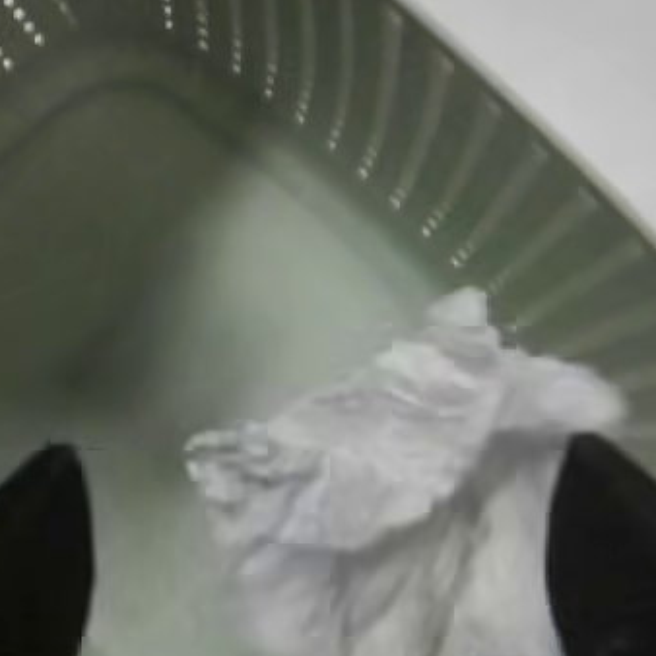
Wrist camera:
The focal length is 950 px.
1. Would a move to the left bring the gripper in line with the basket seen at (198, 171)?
Yes
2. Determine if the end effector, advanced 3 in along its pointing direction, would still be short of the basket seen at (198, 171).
Yes
